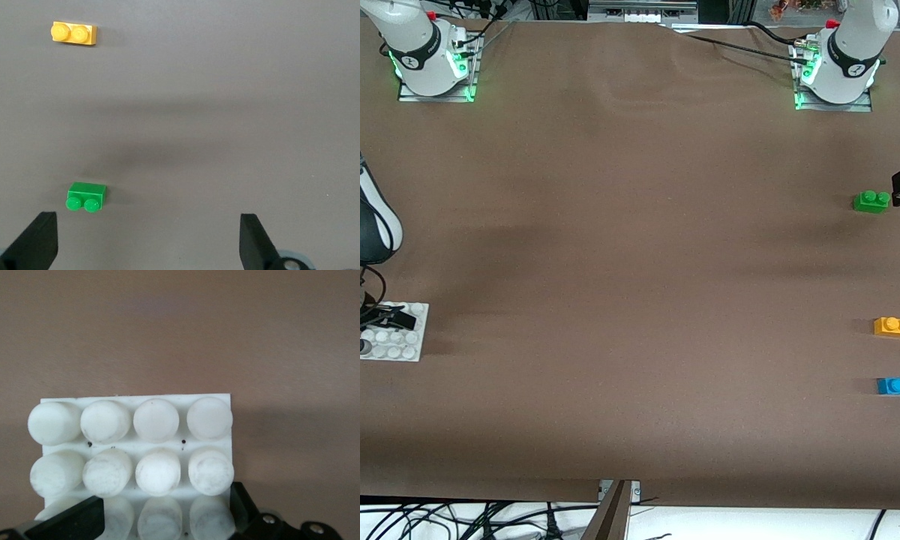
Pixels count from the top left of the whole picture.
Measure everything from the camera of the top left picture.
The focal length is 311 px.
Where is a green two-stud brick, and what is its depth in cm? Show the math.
Pixel: (87, 196)
Endpoints: (67, 195), (104, 199)
Apparent size = √((104 - 67)² + (199 - 195)²) = 37 px
Physical size ≈ 6.7 cm
Depth = focal length · physical size / apparent size = 311 · 6.7 / 37 = 56.3 cm
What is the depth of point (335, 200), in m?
0.61
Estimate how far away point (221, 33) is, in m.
0.54
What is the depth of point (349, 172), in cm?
60.2
